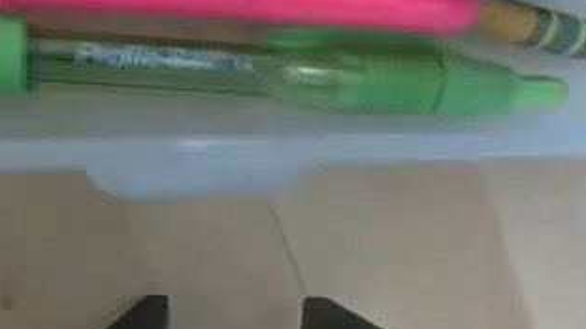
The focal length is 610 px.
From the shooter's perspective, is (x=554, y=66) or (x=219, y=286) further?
(x=554, y=66)

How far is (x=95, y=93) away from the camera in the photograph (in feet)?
0.31

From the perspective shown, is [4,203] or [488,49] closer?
[4,203]

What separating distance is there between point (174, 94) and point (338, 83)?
0.03 metres

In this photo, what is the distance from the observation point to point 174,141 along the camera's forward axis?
101 mm

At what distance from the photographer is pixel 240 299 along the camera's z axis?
0.357 feet

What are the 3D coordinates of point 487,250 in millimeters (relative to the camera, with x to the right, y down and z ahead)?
(38, 18, 130)

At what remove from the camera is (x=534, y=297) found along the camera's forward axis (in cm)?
13.5

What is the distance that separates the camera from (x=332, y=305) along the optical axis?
0.10 meters

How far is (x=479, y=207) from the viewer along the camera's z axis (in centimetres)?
12.8

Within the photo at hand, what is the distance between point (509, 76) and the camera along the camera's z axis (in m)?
0.12

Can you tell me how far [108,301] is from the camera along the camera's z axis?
0.10 meters

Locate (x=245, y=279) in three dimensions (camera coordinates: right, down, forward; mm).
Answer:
(-9, 21, 109)

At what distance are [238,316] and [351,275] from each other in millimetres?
23

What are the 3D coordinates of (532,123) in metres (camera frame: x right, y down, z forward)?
(0.046, -0.008, 0.132)

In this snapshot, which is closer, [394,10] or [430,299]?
[394,10]

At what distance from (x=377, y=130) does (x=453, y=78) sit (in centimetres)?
1.5

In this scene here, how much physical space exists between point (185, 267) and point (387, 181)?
4.1cm

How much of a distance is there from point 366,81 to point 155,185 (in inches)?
1.52

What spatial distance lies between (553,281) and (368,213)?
0.05 m

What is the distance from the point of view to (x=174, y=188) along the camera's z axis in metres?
0.10
